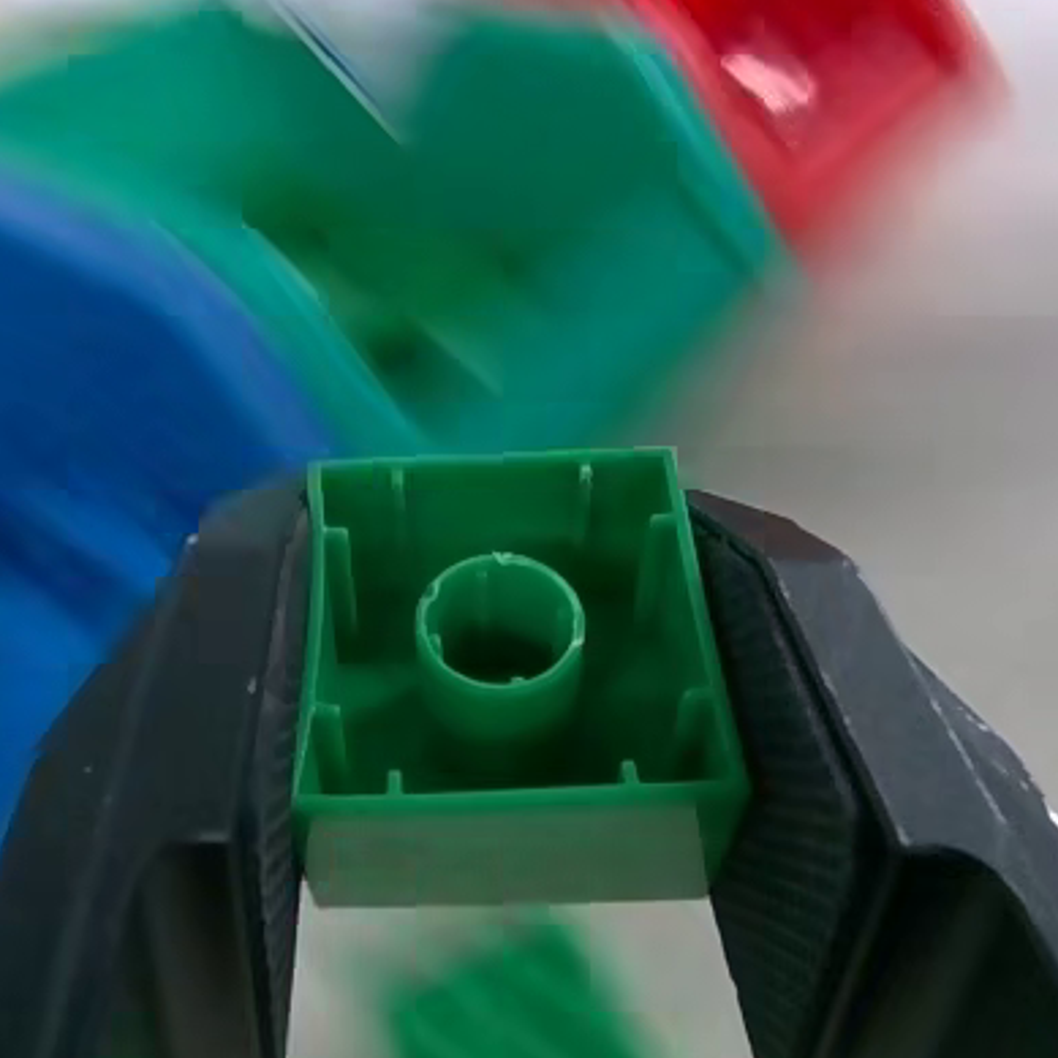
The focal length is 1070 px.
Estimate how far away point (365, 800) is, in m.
0.073
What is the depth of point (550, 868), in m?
0.078
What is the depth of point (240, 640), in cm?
7.0
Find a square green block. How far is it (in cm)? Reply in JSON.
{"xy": [520, 732], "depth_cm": 8.1}
